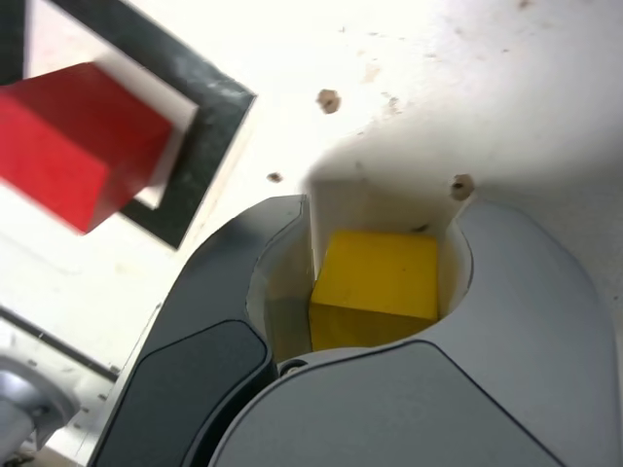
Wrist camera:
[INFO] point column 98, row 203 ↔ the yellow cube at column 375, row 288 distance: 101 mm
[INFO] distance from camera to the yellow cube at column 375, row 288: 122 mm
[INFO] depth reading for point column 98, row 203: 135 mm
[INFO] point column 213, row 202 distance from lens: 170 mm
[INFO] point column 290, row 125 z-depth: 139 mm
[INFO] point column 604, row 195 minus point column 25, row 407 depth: -226 mm
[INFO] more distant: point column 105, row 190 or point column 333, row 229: point column 333, row 229
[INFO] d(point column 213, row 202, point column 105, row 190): 48 mm
